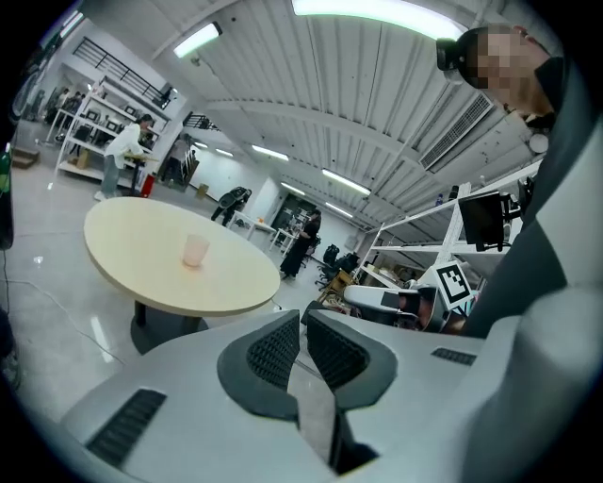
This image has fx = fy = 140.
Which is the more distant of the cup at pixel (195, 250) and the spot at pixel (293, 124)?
The spot at pixel (293, 124) is more distant.

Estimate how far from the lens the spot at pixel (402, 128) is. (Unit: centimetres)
That's 143.5 centimetres.

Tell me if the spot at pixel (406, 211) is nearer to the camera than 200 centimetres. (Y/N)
N.

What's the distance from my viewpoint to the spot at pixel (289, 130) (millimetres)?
It's about 2784 millimetres away.

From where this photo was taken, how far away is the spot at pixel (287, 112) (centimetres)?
That's 199.1 centimetres.

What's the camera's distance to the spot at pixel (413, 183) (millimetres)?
Estimated at 2335 millimetres.

